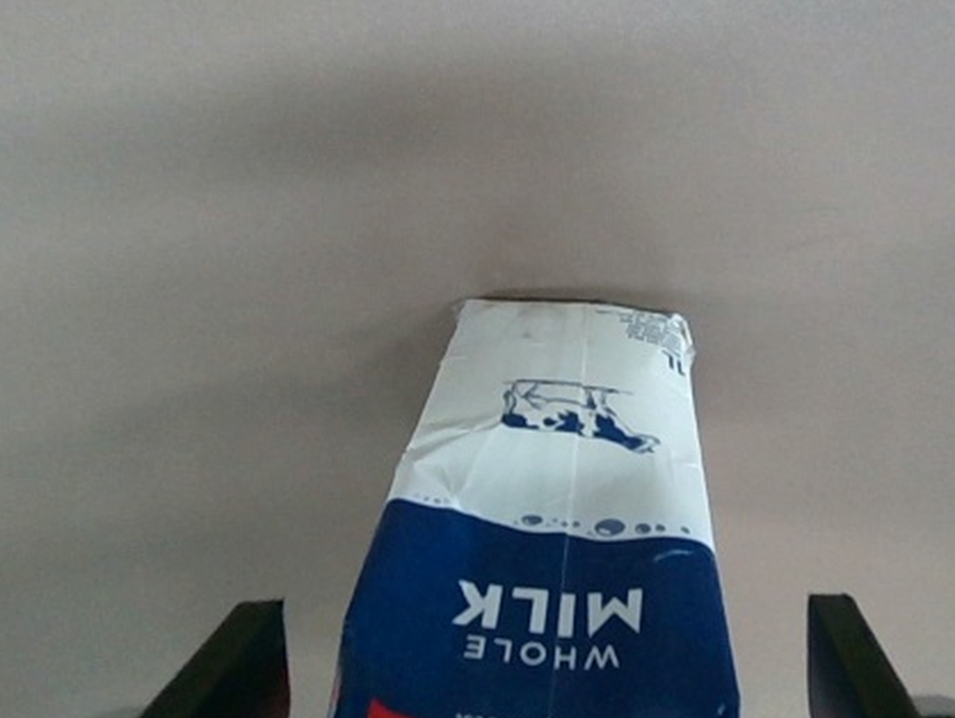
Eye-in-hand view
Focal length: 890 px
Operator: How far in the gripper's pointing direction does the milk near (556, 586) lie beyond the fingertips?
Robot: 0.011 metres
